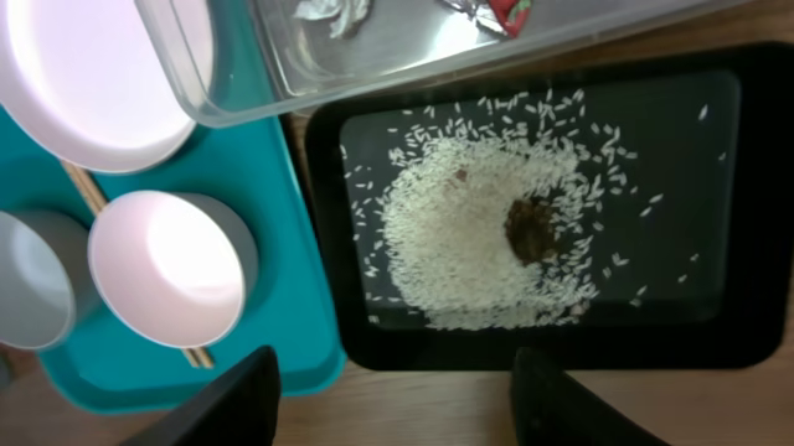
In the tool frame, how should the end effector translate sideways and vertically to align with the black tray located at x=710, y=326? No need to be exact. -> 8 inches to the right, then 4 inches down.
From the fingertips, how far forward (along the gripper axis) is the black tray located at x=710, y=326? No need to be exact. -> 6 inches.
